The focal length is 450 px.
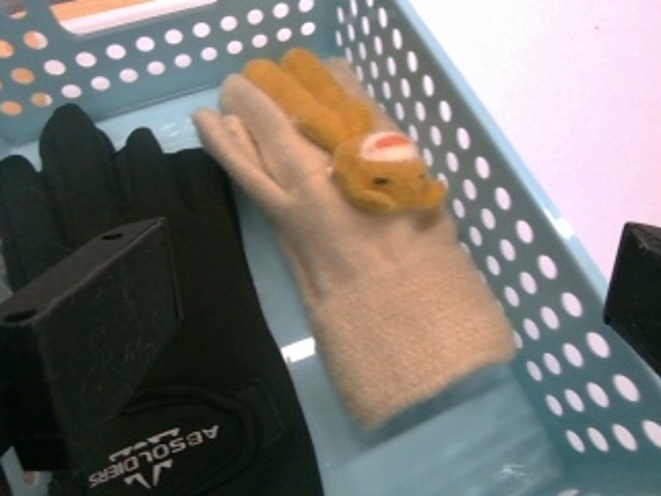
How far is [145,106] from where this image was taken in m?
0.264

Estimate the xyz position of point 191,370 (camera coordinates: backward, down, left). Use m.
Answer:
(-0.169, 0.045, 0.051)

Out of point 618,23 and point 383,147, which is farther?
point 618,23

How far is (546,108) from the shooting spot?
0.272 metres

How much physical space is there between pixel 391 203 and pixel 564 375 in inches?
3.65

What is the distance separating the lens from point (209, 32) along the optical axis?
0.807 feet

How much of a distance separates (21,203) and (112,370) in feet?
0.541

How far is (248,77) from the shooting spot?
240 millimetres

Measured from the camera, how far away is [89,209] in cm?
20.1

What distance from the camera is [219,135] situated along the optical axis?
0.208 meters

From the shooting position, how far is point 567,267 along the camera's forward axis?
144mm

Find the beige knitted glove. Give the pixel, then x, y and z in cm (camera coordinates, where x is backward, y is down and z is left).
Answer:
[381, 300], at (-17.4, 2.1, -2.0)

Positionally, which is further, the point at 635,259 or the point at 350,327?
the point at 350,327

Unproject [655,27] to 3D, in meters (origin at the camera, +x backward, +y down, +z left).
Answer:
(-0.305, -0.160, -0.236)

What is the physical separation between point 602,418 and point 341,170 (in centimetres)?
13.3

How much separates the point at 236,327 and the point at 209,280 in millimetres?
24

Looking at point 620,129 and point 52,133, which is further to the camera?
point 620,129

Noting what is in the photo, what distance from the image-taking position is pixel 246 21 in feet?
0.817
